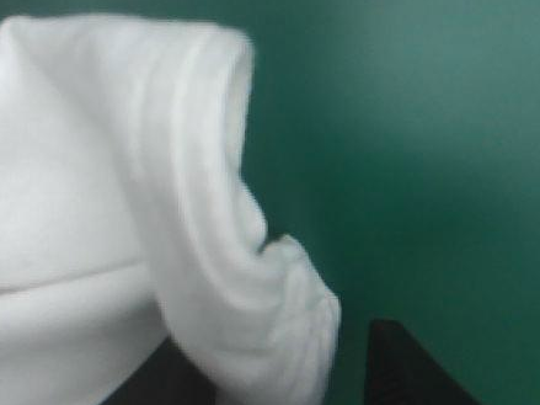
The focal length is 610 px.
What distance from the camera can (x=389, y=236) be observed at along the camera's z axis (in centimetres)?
13.2

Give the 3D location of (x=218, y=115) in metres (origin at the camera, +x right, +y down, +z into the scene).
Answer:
(-0.009, -0.016, 0.109)

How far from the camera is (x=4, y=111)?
0.388 ft

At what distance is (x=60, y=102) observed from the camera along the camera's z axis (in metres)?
0.118

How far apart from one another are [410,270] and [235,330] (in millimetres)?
43

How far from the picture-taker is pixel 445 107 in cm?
12.3

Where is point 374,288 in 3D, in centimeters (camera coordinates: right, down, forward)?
(2.4, 1.9, 13.6)

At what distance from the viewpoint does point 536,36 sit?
0.388ft

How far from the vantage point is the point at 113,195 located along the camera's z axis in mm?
120

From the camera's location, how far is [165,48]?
11.1cm

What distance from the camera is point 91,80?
0.370ft

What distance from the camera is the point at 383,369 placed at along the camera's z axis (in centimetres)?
10.3

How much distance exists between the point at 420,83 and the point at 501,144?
22 mm

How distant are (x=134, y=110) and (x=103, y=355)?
0.053 metres

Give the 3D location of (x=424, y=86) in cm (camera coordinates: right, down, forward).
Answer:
(3.1, -2.3, 12.2)

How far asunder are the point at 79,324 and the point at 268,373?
1.55 inches

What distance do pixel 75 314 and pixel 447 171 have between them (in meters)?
0.081

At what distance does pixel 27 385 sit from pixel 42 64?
0.216 ft
